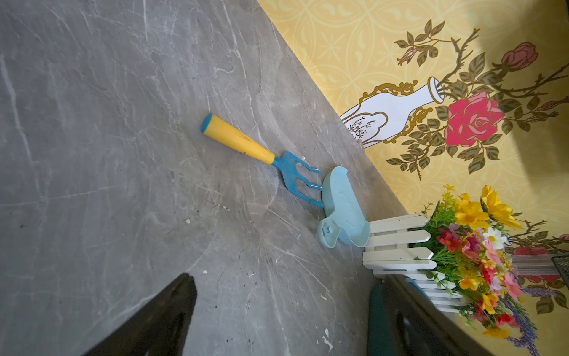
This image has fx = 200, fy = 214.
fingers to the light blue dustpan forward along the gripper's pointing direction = 9.7 in
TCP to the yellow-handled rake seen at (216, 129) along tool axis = 6.6 in
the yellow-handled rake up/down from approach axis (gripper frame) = up 1.0 in
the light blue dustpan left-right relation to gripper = right
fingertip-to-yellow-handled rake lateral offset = left 3.2 in
